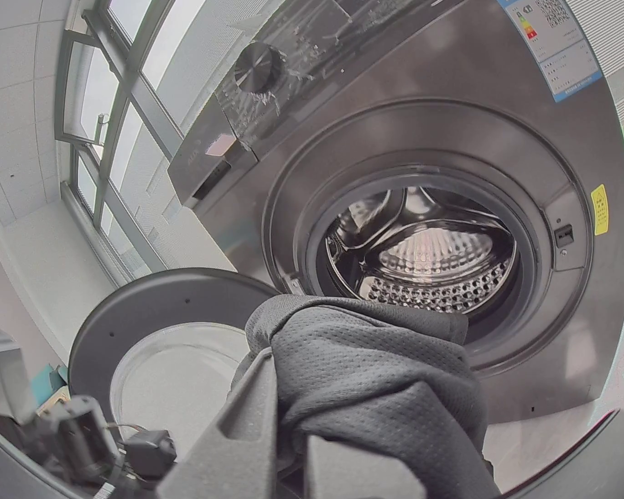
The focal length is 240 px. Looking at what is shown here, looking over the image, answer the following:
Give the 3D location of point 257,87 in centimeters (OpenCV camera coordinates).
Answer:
(-5.7, -18.0, 22.3)

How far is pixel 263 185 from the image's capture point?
312 millimetres

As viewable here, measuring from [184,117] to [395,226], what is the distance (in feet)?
4.603

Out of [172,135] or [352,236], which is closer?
[352,236]

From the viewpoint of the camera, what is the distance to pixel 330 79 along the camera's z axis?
198mm

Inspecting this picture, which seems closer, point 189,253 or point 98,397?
point 98,397

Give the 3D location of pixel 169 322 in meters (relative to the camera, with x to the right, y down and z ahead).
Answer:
(-0.207, 0.112, 0.307)

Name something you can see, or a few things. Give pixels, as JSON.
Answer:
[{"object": "cloth", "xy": [374, 385]}]

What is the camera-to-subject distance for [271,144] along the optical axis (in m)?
0.267

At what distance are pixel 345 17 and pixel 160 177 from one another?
1.891 meters

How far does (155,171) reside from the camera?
1.544 meters

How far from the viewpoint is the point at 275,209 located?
1.086 feet

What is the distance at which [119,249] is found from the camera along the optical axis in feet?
9.390

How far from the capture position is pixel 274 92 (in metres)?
0.222

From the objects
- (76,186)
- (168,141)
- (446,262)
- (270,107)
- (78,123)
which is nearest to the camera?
(270,107)

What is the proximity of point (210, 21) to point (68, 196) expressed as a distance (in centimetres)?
360.5

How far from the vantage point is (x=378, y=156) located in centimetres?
23.7

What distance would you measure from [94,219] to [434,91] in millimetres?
4148
